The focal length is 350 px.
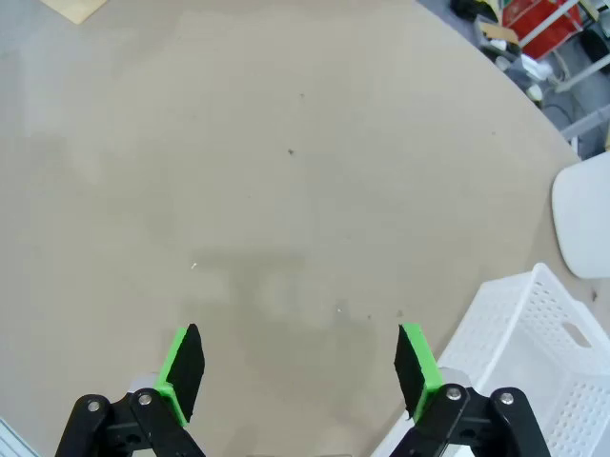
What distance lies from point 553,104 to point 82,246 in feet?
7.191

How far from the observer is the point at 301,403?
24.0cm

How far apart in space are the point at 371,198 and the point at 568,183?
227 millimetres

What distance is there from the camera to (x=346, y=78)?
284 millimetres

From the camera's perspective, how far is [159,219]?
240mm

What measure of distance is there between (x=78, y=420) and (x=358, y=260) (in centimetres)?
22.0

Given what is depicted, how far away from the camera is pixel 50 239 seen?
0.725 ft

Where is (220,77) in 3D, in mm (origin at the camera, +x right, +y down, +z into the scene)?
(-71, -133, 264)

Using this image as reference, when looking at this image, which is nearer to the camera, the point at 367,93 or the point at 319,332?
the point at 319,332

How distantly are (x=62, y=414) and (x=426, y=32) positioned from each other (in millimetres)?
500

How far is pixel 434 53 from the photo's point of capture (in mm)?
309

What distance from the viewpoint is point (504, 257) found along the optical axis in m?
0.289

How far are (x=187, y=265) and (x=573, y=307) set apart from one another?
0.303 metres

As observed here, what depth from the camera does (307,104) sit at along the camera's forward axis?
0.898 feet

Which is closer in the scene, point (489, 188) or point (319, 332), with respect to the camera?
point (319, 332)

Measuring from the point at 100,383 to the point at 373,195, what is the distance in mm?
261

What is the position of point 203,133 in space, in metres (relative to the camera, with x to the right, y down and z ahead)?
(-0.080, -0.080, 0.255)

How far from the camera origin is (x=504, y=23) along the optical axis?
4.887 feet

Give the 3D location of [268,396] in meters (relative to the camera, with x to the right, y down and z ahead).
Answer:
(-0.028, 0.118, 0.236)

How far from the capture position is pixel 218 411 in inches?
8.98

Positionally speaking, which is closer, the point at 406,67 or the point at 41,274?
the point at 41,274
